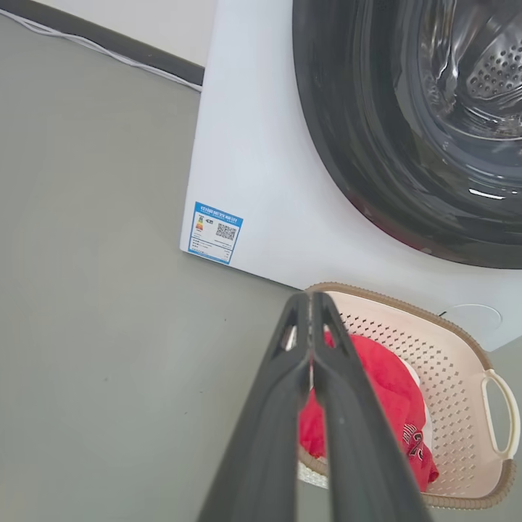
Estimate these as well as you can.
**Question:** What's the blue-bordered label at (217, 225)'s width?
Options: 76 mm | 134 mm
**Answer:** 76 mm

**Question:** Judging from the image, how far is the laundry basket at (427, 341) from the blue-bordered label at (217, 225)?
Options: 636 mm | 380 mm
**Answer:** 380 mm

